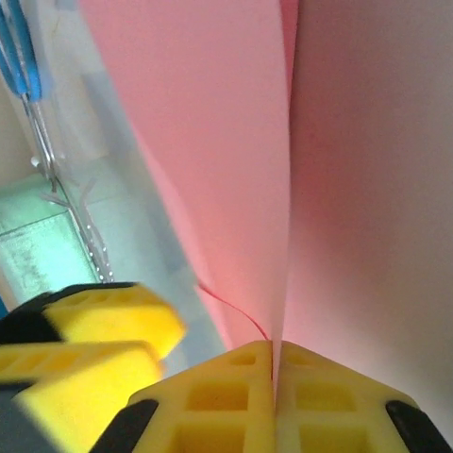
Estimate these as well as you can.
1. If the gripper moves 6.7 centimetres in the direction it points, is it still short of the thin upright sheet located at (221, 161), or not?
No
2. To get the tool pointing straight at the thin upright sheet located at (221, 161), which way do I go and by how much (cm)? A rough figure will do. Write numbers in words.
Left by two centimetres; up by four centimetres
